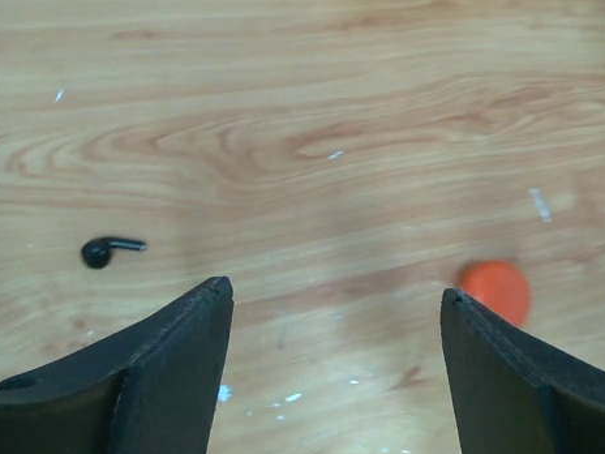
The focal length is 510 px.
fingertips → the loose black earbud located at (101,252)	6.9 inches
